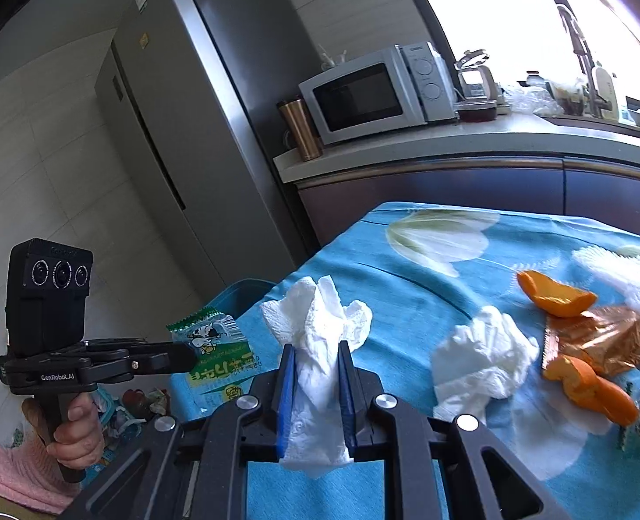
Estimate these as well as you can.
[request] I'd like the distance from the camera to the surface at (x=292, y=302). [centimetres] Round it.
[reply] 14 cm
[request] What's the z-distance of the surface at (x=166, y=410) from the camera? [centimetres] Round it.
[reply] 109 cm
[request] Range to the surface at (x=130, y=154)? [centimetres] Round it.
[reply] 100 cm
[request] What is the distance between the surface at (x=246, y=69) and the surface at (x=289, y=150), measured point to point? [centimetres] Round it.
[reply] 31 cm
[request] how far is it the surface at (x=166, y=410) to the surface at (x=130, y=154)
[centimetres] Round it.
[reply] 132 cm
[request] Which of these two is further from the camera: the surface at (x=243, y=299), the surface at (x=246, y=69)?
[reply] the surface at (x=246, y=69)
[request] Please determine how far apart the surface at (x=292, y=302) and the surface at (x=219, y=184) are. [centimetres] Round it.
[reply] 77 cm
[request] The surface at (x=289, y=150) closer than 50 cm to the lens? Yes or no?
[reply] no
